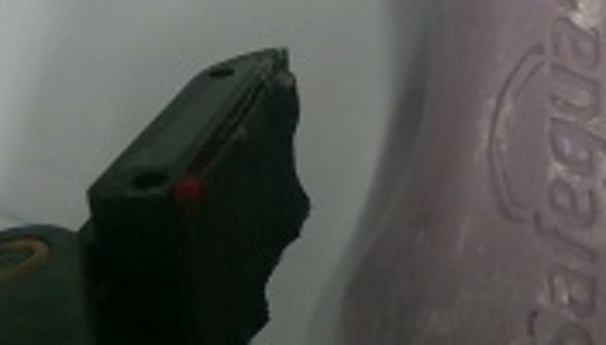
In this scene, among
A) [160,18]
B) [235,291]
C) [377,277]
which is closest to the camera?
[235,291]

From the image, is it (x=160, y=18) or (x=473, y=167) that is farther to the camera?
(x=160, y=18)

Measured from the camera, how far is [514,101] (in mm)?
93

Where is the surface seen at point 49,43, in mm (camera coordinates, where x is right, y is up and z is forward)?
(-44, 24, 145)

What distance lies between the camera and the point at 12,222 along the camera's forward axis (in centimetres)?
14.8

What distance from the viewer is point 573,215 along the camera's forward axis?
9.2 cm

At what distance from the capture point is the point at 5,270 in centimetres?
7.3

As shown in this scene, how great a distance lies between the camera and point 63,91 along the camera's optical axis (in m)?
0.144

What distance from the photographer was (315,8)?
132mm

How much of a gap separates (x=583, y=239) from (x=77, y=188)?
0.091m

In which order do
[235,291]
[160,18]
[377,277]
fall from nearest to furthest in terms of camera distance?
[235,291], [377,277], [160,18]

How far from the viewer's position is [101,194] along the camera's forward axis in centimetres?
7.3

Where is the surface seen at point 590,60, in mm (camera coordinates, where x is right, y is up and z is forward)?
(37, 14, 90)

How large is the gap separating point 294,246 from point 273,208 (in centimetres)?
4.2

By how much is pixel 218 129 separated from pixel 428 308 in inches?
1.47

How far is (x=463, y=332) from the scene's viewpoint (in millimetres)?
97

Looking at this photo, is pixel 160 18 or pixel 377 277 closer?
pixel 377 277

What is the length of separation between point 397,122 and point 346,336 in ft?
0.123

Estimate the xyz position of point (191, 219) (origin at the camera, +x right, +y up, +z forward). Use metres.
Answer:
(-0.010, -0.004, 0.073)

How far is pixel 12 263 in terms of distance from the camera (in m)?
0.074

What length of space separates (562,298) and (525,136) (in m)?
0.021

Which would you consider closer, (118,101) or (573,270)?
(573,270)

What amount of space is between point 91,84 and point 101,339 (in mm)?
84
